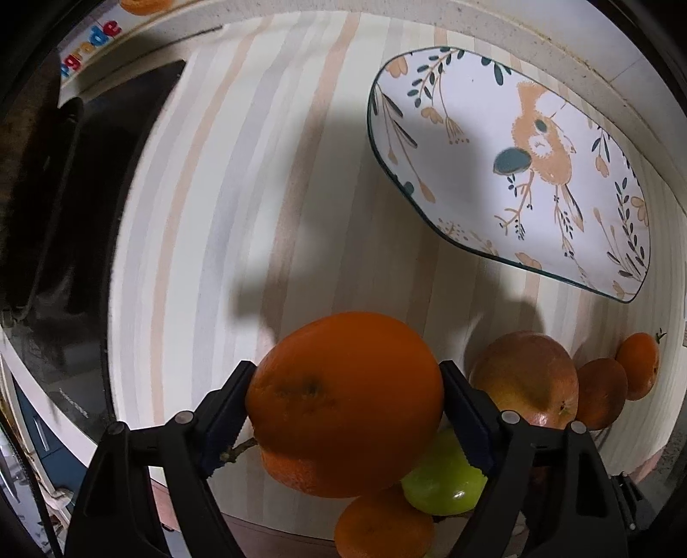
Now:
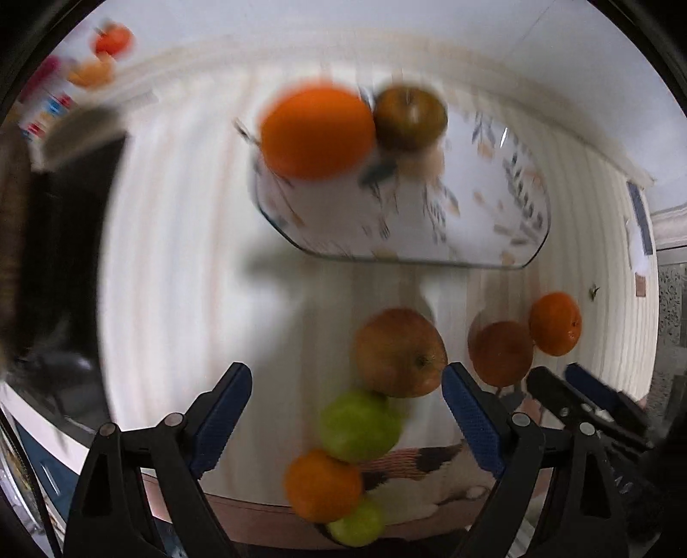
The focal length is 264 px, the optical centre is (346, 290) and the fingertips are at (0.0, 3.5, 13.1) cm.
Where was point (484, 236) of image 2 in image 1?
[601, 259]
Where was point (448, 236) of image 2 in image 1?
[575, 252]
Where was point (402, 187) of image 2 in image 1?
[536, 185]
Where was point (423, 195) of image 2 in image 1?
[555, 199]
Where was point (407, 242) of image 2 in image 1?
[542, 250]
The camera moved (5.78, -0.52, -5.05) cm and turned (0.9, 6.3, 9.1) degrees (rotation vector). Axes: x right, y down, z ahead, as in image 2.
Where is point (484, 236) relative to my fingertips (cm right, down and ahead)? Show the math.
In image 1: (601, 259)
Lens distortion: too large to triangulate
Depth ≈ 20.6 cm
Right of the camera ≈ 12.1 cm
Down from the camera ≈ -4.8 cm
Offset = (right, down, depth) - fingertips = (12.1, -4.8, 20.6) - (0.0, 3.5, 13.1) = (12.1, -8.3, 7.5) cm
Between the fingers? no
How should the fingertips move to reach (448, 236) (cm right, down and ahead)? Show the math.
In image 1: (575, 252)
Lens distortion: too large to triangulate
Depth ≈ 20.3 cm
Right of the camera ≈ 8.5 cm
Down from the camera ≈ -4.5 cm
Offset = (right, down, depth) - fingertips = (8.5, -4.5, 20.3) - (0.0, 3.5, 13.1) = (8.5, -8.0, 7.2) cm
Between the fingers? no
